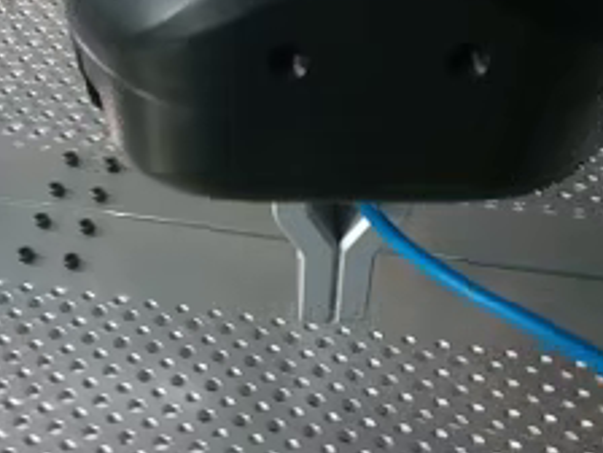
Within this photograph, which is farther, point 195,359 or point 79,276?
point 79,276

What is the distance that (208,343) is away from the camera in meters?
0.485

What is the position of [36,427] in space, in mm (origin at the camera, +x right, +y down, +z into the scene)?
(-146, 111, 443)

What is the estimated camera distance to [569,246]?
0.549 metres

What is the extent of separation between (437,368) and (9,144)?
343mm

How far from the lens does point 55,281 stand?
0.510 meters

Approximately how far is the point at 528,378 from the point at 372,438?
4.04 inches

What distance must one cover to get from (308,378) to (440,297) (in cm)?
10.4

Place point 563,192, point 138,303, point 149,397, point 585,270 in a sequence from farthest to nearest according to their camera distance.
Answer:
point 563,192 > point 585,270 > point 138,303 > point 149,397

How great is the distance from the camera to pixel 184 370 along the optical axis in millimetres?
471

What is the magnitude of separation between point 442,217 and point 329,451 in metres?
0.192

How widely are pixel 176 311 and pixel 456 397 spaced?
17.5cm

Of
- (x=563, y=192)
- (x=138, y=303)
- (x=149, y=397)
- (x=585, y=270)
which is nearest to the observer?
(x=149, y=397)

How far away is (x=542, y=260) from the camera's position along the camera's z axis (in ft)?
1.774

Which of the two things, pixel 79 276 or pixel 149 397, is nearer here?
pixel 149 397

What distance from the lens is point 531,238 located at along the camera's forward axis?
0.552 meters

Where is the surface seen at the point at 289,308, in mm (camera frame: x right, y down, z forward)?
(-8, 51, 505)

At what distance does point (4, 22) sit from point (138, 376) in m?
0.371

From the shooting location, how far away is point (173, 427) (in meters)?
0.447

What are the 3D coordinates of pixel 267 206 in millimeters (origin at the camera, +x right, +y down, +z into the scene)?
(-23, -14, 563)

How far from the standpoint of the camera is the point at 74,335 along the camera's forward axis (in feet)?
1.585

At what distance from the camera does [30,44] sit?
67.0cm

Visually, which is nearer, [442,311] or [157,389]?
[157,389]
